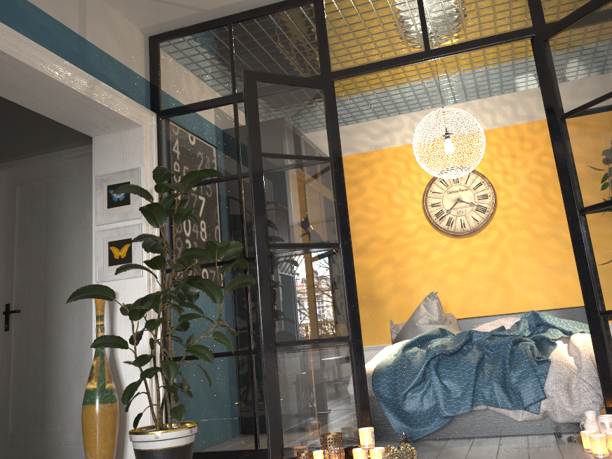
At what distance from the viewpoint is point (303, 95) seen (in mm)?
3930

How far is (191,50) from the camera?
4462mm

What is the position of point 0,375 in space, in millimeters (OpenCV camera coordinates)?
(-2308, 1099, 4807)

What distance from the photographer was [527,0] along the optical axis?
3.72 metres

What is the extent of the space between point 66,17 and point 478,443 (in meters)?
3.53

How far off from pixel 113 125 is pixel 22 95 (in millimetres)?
704

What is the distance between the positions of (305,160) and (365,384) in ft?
4.52

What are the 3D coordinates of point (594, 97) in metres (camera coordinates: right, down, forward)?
(1.56, -0.72, 3.32)

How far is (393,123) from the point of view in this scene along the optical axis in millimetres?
6664

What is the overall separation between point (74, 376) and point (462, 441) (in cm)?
274

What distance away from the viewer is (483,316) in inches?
236

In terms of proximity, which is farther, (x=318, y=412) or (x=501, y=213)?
(x=501, y=213)

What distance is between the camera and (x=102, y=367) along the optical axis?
12.6 feet

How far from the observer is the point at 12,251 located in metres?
4.96

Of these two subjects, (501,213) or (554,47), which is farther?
(501,213)

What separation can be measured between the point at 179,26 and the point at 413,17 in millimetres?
1728

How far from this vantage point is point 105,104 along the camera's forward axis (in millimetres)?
3910

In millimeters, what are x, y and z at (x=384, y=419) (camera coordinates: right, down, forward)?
(512, 1226, 4132)

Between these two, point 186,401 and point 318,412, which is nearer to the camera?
point 318,412

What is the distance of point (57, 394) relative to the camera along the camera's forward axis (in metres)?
4.63

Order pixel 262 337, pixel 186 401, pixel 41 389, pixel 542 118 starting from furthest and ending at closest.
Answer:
1. pixel 542 118
2. pixel 41 389
3. pixel 186 401
4. pixel 262 337

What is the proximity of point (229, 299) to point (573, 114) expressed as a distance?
236 centimetres

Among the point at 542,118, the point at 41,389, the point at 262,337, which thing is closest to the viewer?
the point at 262,337
